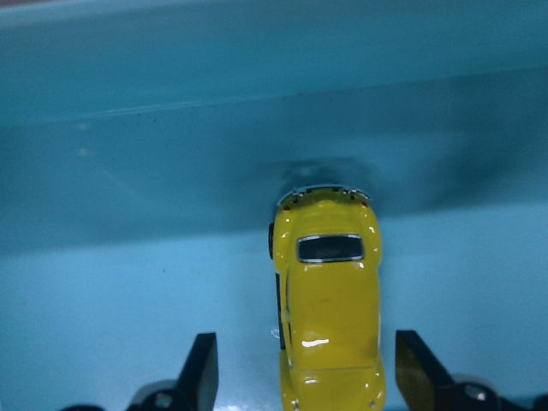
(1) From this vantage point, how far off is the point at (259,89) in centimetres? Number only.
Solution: 17
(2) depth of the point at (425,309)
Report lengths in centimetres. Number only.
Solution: 19
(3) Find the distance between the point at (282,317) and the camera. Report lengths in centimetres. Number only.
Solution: 17
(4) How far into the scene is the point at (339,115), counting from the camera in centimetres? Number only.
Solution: 18
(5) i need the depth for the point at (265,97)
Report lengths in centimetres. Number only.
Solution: 18
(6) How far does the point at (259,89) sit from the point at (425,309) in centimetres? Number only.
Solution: 13
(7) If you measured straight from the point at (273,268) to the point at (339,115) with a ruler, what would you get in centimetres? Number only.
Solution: 8
